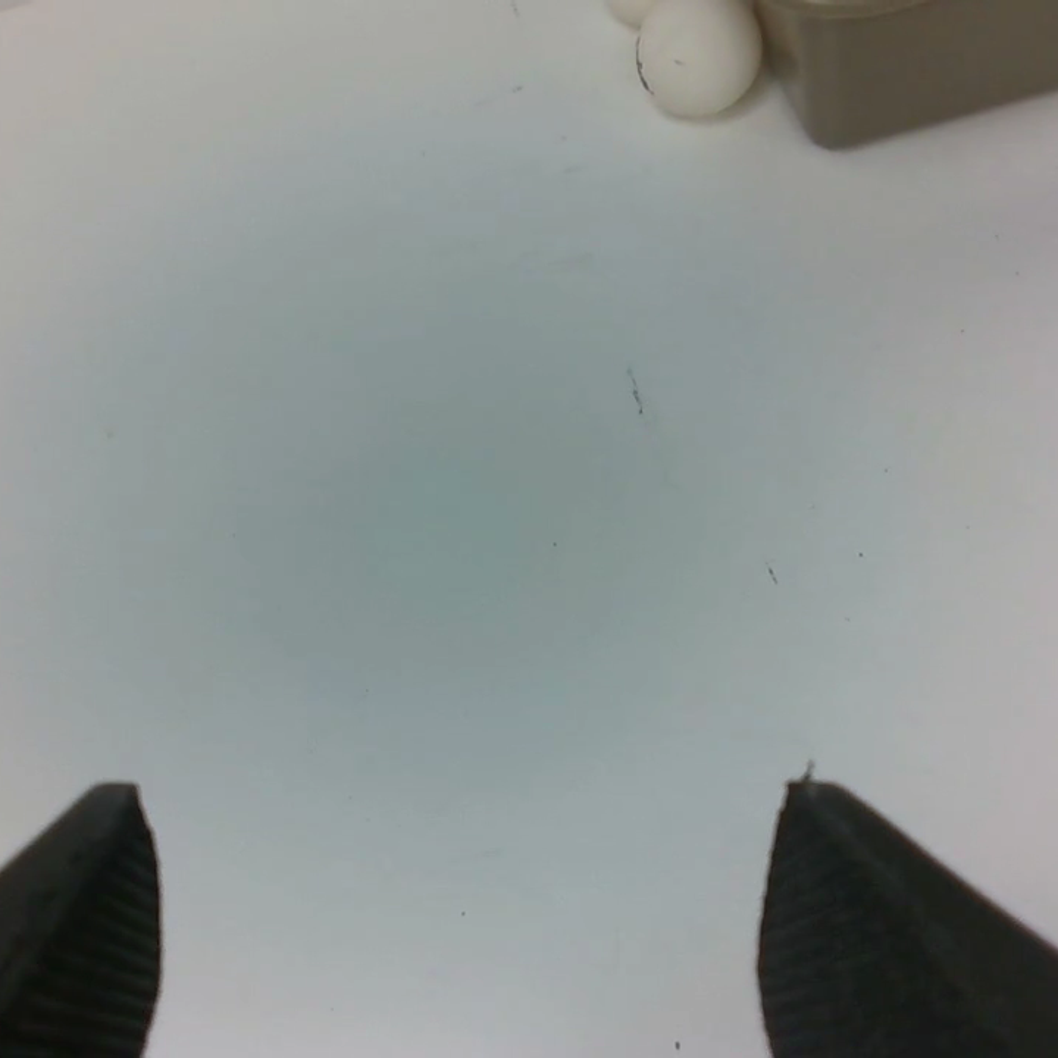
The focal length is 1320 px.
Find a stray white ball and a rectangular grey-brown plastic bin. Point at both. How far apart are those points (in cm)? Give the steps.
Stray white ball: pixel (701, 75), depth: about 41.5 cm
Rectangular grey-brown plastic bin: pixel (891, 63), depth: about 37.3 cm
Offset in the image plane: about 4.6 cm
Depth offset = 41.5 - 37.3 = 4.2 cm
Distance = sqrt(offset in the image plane^2 + depth offset^2) = sqrt(4.6^2 + 4.2^2) = 6.2 cm
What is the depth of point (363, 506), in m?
0.389
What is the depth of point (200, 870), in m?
0.344
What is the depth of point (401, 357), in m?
0.413
